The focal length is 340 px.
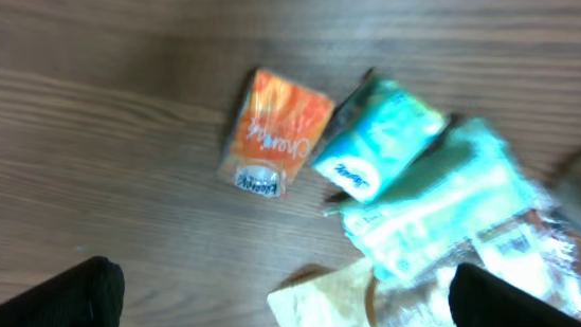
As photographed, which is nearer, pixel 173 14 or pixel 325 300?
pixel 173 14

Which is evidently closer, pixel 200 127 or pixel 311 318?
pixel 200 127

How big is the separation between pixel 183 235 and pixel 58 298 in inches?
7.81

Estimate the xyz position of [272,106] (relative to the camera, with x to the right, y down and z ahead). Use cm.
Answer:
(-1.1, -3.4, 20.1)

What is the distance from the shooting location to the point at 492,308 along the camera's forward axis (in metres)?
0.079

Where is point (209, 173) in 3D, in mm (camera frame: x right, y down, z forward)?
(-59, 7, 247)

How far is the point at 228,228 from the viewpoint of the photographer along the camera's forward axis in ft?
0.867

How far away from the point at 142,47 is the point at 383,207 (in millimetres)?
187

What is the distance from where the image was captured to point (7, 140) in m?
0.235

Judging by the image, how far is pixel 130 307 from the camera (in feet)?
0.954

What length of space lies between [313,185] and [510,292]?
0.179 meters

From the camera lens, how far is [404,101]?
0.200m

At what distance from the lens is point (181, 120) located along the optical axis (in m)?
0.233

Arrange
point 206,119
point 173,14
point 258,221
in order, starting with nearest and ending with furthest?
point 173,14 < point 206,119 < point 258,221

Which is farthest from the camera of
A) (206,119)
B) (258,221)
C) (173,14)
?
(258,221)

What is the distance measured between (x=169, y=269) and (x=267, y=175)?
132 millimetres

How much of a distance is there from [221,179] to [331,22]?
0.426 feet

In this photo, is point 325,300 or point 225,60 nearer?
point 225,60

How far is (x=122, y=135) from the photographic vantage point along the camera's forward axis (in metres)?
0.236

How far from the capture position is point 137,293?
286mm

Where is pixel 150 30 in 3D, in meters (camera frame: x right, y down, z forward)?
(-0.088, -0.084, 0.211)

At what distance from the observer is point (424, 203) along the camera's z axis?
0.224 m

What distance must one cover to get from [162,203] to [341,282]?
151 mm
